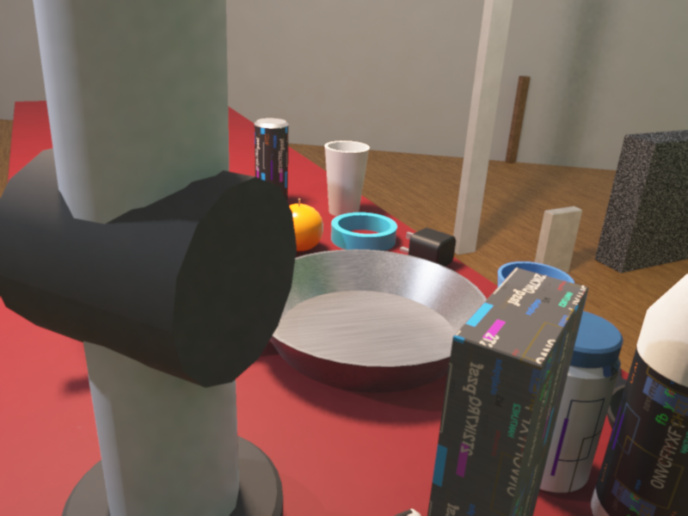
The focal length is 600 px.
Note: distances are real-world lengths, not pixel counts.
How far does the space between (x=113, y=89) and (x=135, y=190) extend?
0.04 m

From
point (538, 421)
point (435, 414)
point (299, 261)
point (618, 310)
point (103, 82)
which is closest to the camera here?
point (103, 82)

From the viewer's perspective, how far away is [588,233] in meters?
2.69

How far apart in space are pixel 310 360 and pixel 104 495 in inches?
7.75

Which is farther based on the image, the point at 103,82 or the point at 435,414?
the point at 435,414

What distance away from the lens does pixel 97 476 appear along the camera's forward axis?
38.3cm

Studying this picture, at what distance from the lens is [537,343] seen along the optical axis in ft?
0.89

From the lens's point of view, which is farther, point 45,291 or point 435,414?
point 435,414

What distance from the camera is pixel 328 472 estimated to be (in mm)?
443

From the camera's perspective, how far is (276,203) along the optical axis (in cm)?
29.6

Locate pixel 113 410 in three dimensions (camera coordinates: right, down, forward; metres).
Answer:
(-0.117, 0.077, 0.300)

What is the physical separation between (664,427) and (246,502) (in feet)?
0.84

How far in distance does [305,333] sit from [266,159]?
0.40 m

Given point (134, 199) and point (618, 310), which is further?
point (618, 310)

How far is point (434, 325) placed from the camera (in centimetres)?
63.7

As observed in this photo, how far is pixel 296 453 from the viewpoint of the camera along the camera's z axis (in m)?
0.46

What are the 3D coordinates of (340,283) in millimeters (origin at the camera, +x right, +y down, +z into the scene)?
(-5, 30, 699)

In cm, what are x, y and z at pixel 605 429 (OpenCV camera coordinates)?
(22.1, 14.5, 50.2)

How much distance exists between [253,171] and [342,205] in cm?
28.6

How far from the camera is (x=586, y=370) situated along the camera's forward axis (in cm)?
38.9

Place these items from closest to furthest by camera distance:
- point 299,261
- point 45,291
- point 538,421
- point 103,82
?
point 103,82, point 45,291, point 538,421, point 299,261

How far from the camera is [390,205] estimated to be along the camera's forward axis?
2.90 m

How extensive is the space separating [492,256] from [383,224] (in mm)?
1618
